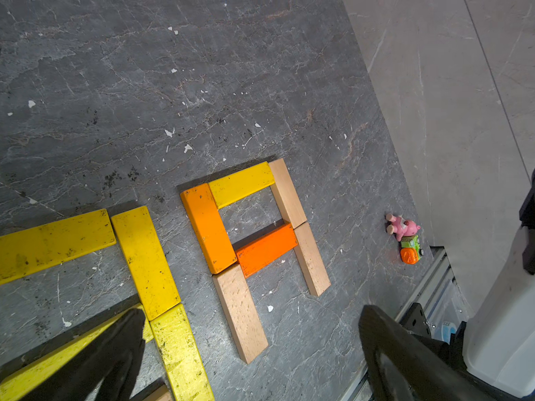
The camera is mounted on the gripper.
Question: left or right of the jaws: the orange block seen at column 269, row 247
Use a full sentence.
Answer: The orange block seen at column 269, row 247 is positioned to the gripper's right.

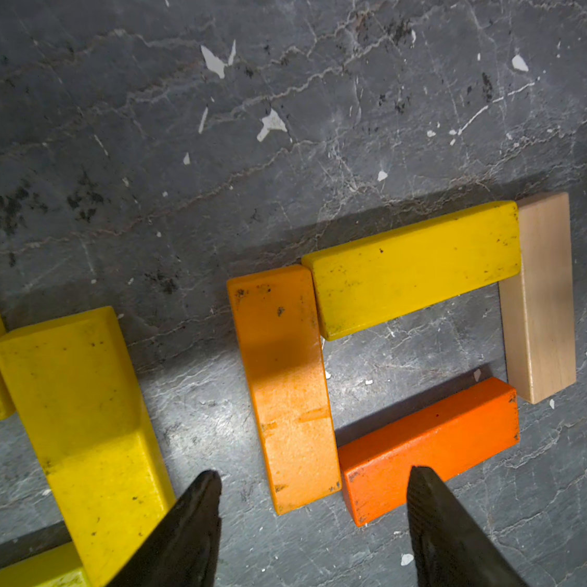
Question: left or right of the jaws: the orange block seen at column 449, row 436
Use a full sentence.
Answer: The orange block seen at column 449, row 436 is positioned to the gripper's right.

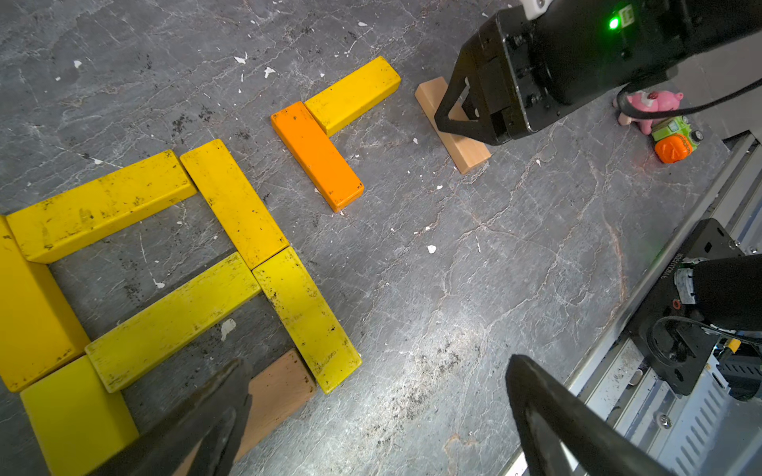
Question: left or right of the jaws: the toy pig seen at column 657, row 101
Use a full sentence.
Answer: The toy pig seen at column 657, row 101 is positioned to the gripper's right.

